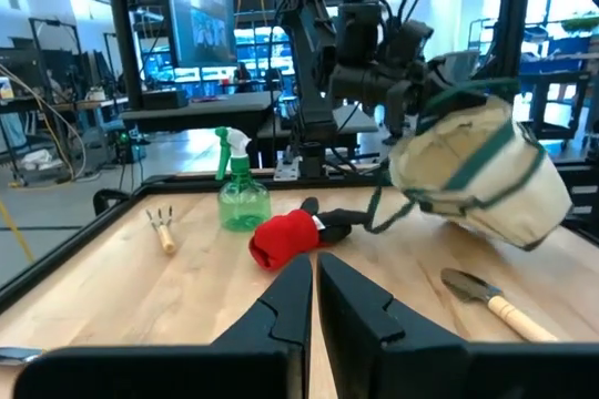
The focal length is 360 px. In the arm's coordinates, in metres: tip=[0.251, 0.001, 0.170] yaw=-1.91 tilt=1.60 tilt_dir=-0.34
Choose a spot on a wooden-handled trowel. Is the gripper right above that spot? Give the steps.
Wooden-handled trowel: at (470, 288)
Where the gripper would land: below the image
Gap right in the image ≈ 0.187 m
Gap up in the image ≈ 0.239 m
Image right, in the arm's axes = (cos(yaw), sin(yaw)) = (cos(-1.91), sin(-1.91)) = (-0.333, -0.943)
Image up, in the arm's axes = (-sin(yaw), cos(yaw)) = (0.943, -0.333)
Move = gap right × image right + gap up × image up = 0.187 × (-0.333, -0.943) + 0.239 × (0.943, -0.333) = (0.163, -0.256) m
Target = tip + move = (0.251, 0.001) + (0.163, -0.256) = (0.414, -0.255) m
Length of the move = √(0.163² + (-0.256)²) = 0.303 m
Lined up (within 0.02 m)? 0.303 ≥ 0.02, so no
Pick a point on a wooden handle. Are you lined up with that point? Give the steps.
Wooden handle: at (523, 325)
Where the gripper would land: below the image
Gap right in the image ≈ 0.199 m
Gap up in the image ≈ 0.171 m
Image right, in the arm's axes = (cos(yaw), sin(yaw)) = (cos(-1.91), sin(-1.91)) = (-0.333, -0.943)
Image up, in the arm's axes = (-sin(yaw), cos(yaw)) = (0.943, -0.333)
Move = gap right × image right + gap up × image up = 0.199 × (-0.333, -0.943) + 0.171 × (0.943, -0.333) = (0.095, -0.245) m
Target = tip + move = (0.251, 0.001) + (0.095, -0.245) = (0.346, -0.244) m
Length of the move = √(0.095² + (-0.245)²) = 0.263 m
Lined up (within 0.02 m)? 0.263 ≥ 0.02, so no
